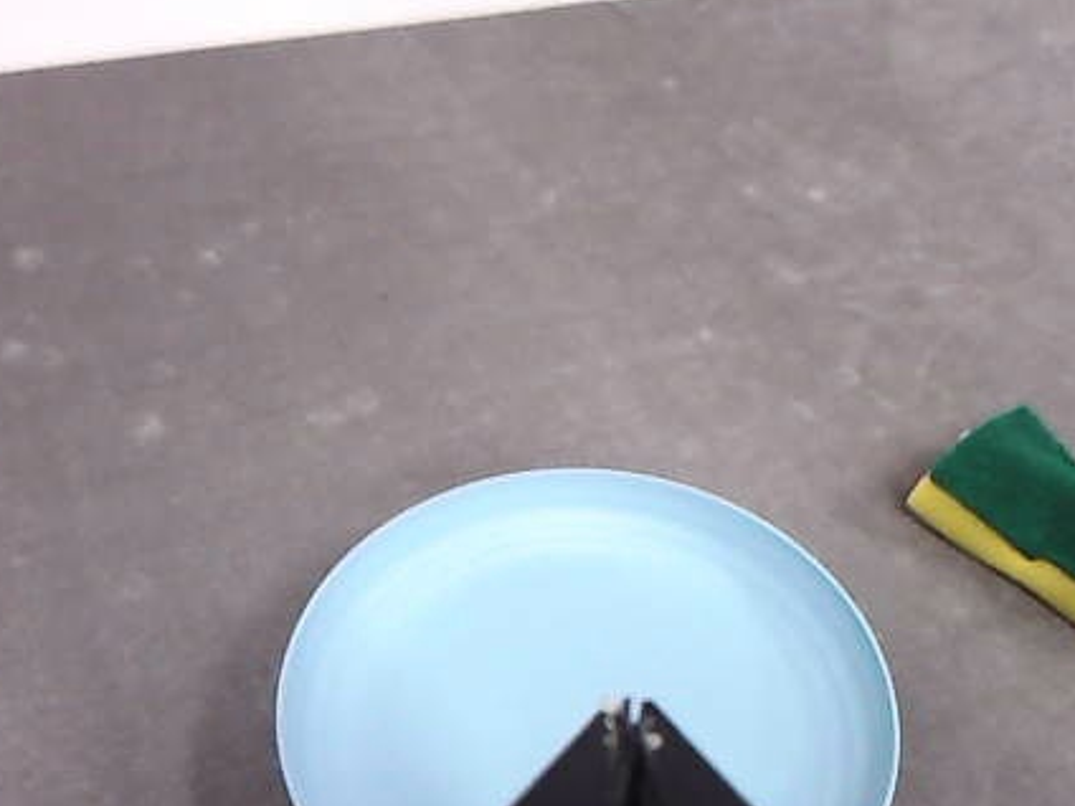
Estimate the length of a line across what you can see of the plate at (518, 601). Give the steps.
Real size ~ 20.2 cm
Opposite edges: (277, 705), (884, 661)
Apparent size = sqrt((884 - 277)**2 + (705 - 661)**2) = 609 px
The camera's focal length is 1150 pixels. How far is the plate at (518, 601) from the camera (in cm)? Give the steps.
Depth = focal length * real size / apparent size = 1150 * 20.2 / 609 = 38.1 cm
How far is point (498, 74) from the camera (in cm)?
73.2
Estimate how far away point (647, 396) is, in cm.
52.5
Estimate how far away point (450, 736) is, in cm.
38.1
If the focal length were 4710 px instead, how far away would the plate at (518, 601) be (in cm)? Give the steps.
Depth = focal length * real size / apparent size = 4710 * 20.2 / 609 = 156.2 cm
